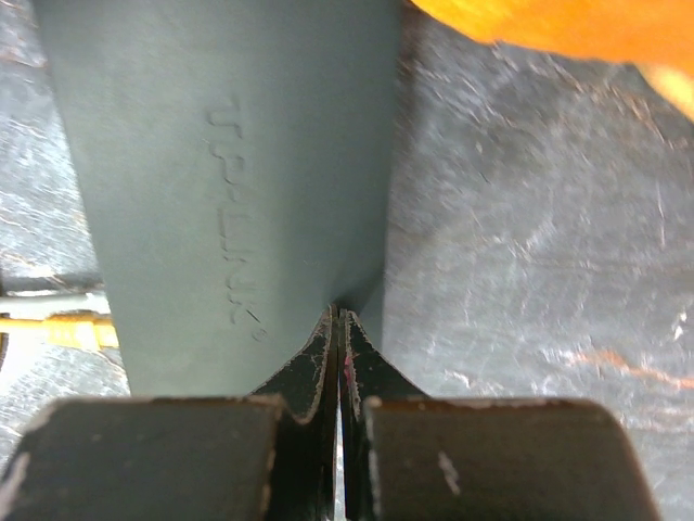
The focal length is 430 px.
Question: Give the depth of the surface at (626,262) relative to the camera. (Unit: mm) Roughly is fine. Return JSON.
Answer: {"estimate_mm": 173}

Question: Checking: how far is the surface at (626,262) from the surface at (114,122) (mm)? Roughly is fine. Return JSON.
Answer: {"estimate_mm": 195}

Question: Estimate depth: the surface at (117,238). (Unit: mm) Roughly is fine. Return JSON.
Answer: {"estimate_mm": 140}

Question: Would you say the surface at (114,122) or the surface at (668,359) is farther from the camera? Return JSON.
Answer: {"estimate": "surface at (668,359)"}

Question: Can you tell how much farther the camera is from the surface at (592,81) than from the surface at (591,38) (mm)? Roughly is fine. Return JSON.
Answer: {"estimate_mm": 36}

Question: how far away is the surface at (86,372) from the camera in this shot
(Unit: mm) Roughly is fine. Return JSON.
Answer: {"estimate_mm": 194}

